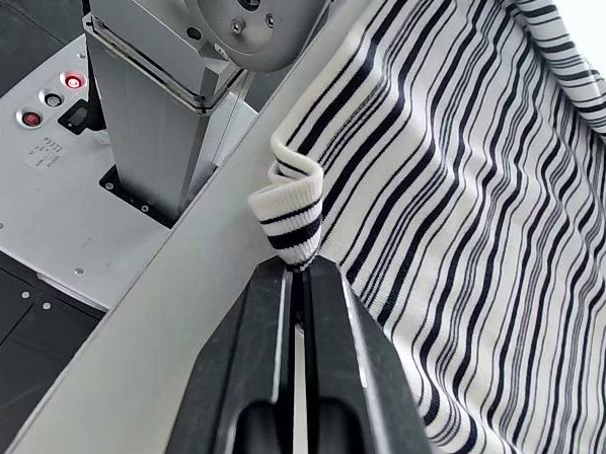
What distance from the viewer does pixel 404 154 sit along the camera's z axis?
0.126 meters

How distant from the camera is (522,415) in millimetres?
143

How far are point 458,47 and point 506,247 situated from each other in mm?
99

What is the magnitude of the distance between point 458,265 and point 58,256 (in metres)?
0.687

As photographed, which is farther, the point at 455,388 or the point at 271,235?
the point at 455,388

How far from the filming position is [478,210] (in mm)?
142

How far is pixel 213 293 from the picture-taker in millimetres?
111

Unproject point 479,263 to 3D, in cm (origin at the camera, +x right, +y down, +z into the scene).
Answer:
(8.2, 1.7, 14.2)

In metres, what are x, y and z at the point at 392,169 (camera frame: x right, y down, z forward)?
(0.036, -0.023, 0.125)

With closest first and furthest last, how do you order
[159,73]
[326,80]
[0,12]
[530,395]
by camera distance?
[326,80] → [530,395] → [159,73] → [0,12]

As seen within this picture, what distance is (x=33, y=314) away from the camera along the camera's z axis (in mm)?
581

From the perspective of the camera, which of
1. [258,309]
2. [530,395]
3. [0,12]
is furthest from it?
[0,12]

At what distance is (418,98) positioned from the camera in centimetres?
13.1

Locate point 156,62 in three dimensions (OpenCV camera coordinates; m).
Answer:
(-0.123, -0.138, 0.266)

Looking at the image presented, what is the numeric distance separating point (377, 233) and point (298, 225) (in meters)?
0.055

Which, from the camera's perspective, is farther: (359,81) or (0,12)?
(0,12)

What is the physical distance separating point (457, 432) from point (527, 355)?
2.38 inches

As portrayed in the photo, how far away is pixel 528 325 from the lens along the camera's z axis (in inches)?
6.07

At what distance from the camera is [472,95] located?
15.2 cm

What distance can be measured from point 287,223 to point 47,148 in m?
0.786

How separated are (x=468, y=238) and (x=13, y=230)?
745mm

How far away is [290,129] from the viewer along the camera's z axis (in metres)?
0.111

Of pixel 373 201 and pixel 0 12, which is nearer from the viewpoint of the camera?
pixel 373 201
